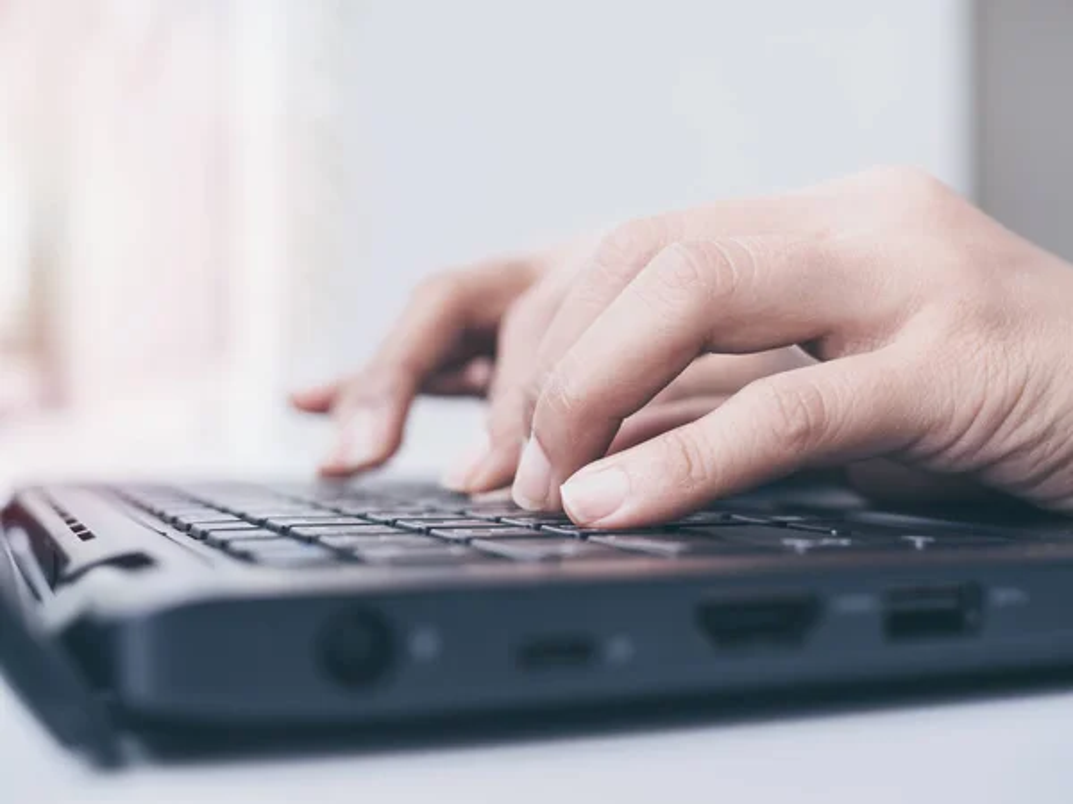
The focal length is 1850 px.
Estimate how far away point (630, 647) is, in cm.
20.7
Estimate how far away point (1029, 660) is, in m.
0.227
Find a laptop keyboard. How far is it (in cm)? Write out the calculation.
Location: (512, 527)
Opposite edges: (118, 492), (1020, 542)
Size in pixels = √((1020 − 118)² + (542 − 492)²) = 903 px
True size ≈ 12.5 cm
Depth = focal length × true size ÷ size in pixels = 1850 × 12.5 ÷ 903 = 25.6 cm
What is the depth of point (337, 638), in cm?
19.7
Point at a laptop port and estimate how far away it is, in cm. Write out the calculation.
Location: (759, 620)
Opposite edges: (700, 624), (818, 617)
Size in pixels = √((818 − 700)² + (624 − 617)²) = 118 px
True size ≈ 1.4 cm
Depth = focal length × true size ÷ size in pixels = 1850 × 1.4 ÷ 118 = 21.9 cm
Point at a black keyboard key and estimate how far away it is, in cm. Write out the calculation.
Location: (676, 545)
Opposite edges: (589, 540), (771, 551)
Size in pixels = √((771 − 589)² + (551 − 540)²) = 182 px
True size ≈ 2.3 cm
Depth = focal length × true size ÷ size in pixels = 1850 × 2.3 ÷ 182 = 23.4 cm
